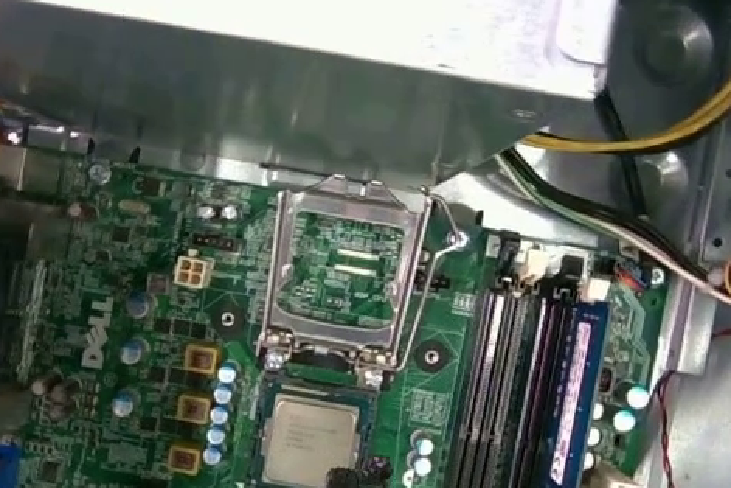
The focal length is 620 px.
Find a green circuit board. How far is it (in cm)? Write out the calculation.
Location: (120, 487)
Endpoints: (21, 382), (446, 460)
Size in the image = √((446 − 21)² + (460 − 382)²) = 432 px
True size ≈ 15.8 cm
Distance = focal length × true size / size in the image = 620 × 15.8 / 432 = 22.7 cm
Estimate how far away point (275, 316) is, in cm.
21.9
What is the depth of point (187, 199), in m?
0.22
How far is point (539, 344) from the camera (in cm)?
21.6
